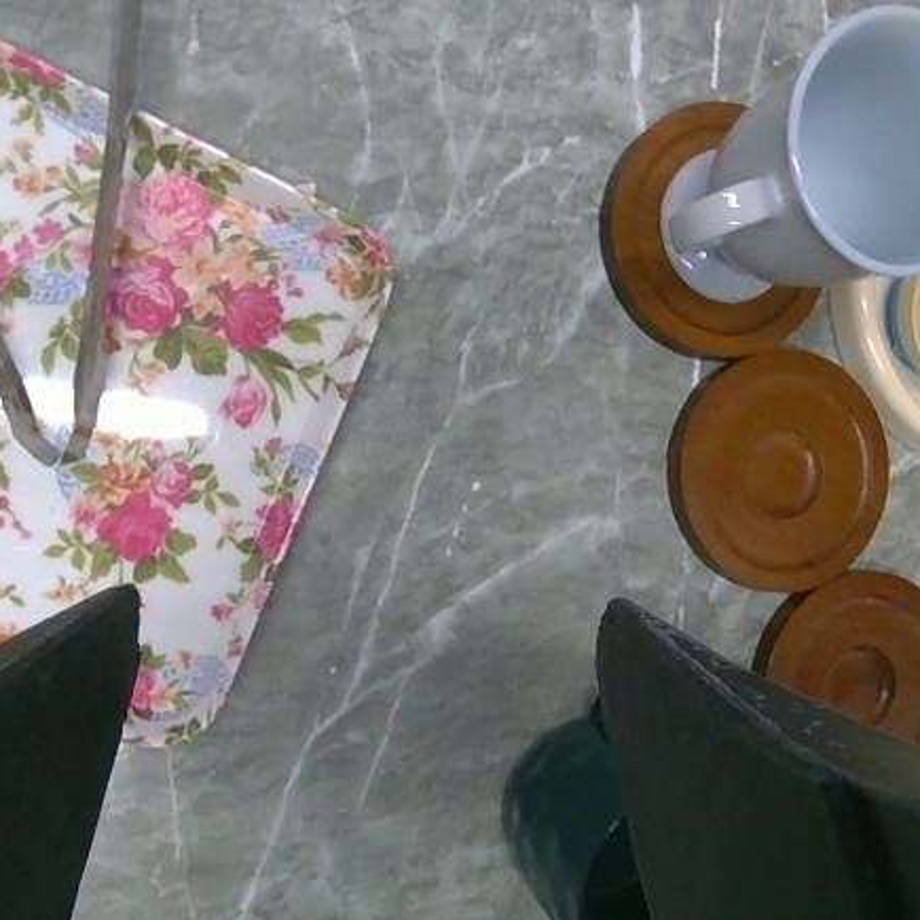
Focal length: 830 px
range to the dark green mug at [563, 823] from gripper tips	0.18 m
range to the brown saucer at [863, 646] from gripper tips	0.33 m
